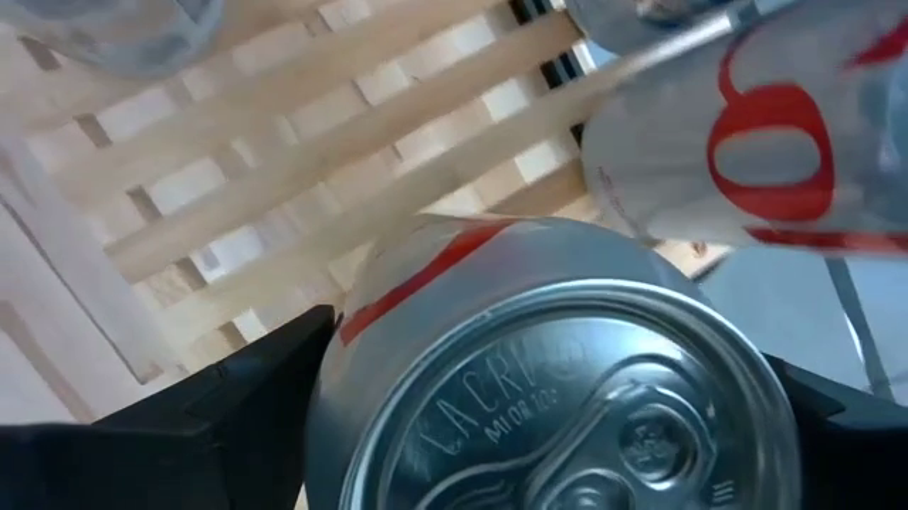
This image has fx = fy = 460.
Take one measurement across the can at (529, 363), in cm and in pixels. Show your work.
Real size ≈ 6.9 cm
Opposite edges: (322, 363), (765, 363)
Size in pixels = 765 - 322 = 443 px
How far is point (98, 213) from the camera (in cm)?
15.0
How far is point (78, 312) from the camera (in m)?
0.298
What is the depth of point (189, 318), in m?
0.159
